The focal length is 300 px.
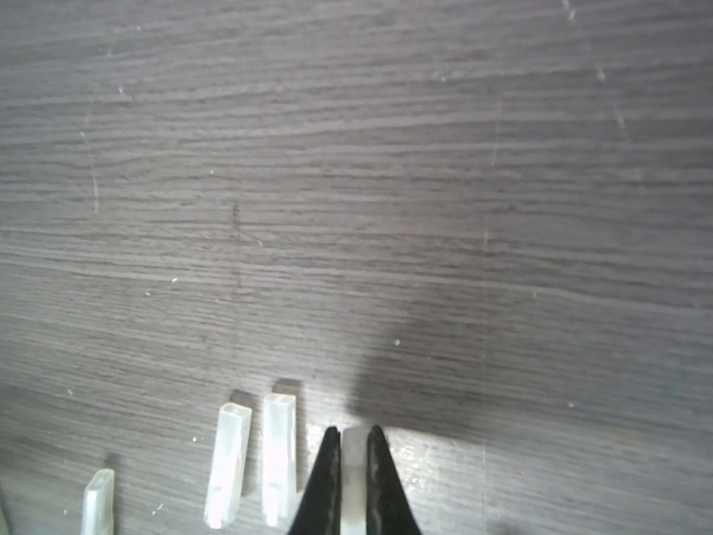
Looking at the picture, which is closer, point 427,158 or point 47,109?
point 427,158

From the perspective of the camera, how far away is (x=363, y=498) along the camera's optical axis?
9.9 cm

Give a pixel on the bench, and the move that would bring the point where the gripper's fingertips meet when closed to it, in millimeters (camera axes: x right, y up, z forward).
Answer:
(407, 185), offset (15, 76, 0)

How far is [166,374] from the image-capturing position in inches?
4.95

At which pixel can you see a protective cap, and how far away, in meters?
(353,458), 0.105 meters

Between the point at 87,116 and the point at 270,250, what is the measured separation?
0.092 m

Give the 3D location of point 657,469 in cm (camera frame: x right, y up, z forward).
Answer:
(9.0, -5.6, 8.8)

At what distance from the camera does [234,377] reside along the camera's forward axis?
4.66 inches

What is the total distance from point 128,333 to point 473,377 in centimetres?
13.9

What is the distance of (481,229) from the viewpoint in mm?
92

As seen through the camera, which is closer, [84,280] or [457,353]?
[457,353]

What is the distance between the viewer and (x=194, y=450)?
0.418ft

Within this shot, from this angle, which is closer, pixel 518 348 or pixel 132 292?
pixel 518 348

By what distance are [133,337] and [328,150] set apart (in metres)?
0.110

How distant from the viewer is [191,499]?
131mm

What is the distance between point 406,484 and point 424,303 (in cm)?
6.2

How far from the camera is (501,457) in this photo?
3.86 inches

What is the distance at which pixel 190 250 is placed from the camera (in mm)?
116

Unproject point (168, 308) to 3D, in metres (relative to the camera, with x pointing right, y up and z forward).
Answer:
(-0.076, -0.016, 0.122)
